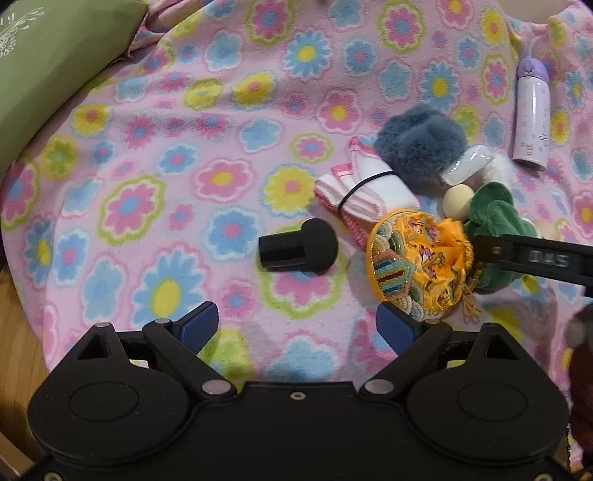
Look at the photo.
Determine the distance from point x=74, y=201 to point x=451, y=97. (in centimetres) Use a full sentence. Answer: The 3D distance between point x=74, y=201 and point x=451, y=97 comes to 49.2 centimeters.
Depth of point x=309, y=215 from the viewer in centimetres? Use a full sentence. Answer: The image puts point x=309, y=215 at a depth of 24.0 centimeters.
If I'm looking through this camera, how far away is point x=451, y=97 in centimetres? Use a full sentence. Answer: The z-distance from the camera to point x=451, y=97 is 30.9 centimeters.
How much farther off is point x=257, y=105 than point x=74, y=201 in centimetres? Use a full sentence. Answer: The depth gap between point x=74, y=201 and the farther point x=257, y=105 is 10.2 centimeters.
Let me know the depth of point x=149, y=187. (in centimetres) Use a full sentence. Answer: The z-distance from the camera to point x=149, y=187 is 23.8 centimeters.
